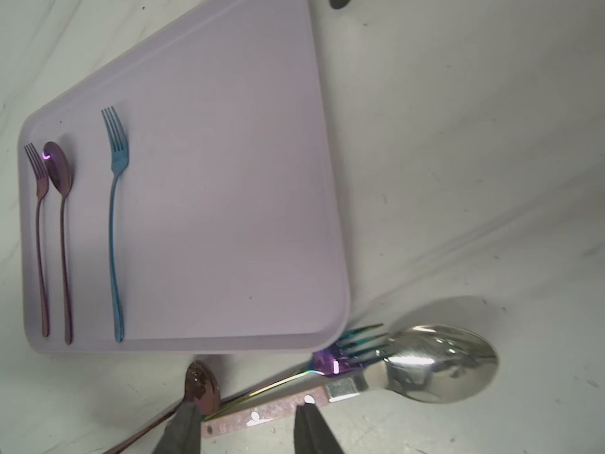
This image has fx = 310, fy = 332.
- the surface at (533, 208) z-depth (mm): 188
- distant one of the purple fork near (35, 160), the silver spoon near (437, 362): purple fork
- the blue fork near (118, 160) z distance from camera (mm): 291
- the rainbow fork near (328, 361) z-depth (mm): 209
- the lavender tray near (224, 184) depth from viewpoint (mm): 249
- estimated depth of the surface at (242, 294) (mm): 236
